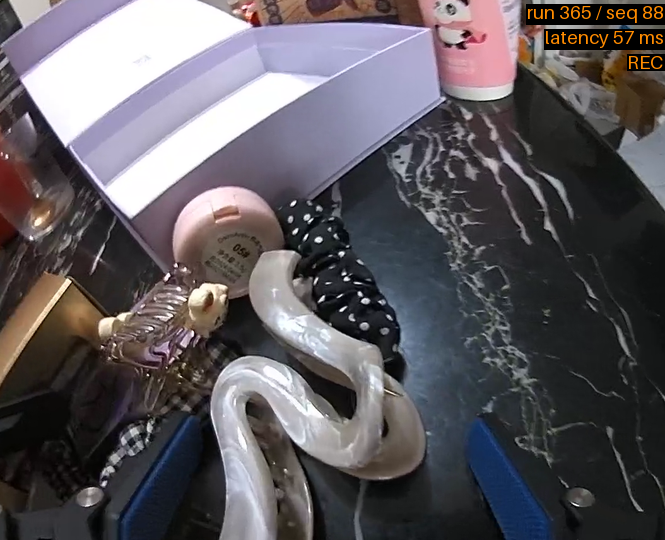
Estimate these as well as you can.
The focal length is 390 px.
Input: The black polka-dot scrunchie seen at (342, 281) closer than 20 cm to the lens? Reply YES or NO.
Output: YES
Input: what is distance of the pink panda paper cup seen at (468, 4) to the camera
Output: Approx. 19.1 cm
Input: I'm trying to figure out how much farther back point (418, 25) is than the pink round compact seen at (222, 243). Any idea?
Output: Approx. 13.9 cm
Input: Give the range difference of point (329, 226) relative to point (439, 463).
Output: Approx. 4.8 cm
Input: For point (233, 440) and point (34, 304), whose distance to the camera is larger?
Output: Point (34, 304)
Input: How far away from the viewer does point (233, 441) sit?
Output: Approx. 10.0 cm
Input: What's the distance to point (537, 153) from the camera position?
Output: Approx. 20.2 cm
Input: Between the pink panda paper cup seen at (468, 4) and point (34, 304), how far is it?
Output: Approx. 28.1 cm
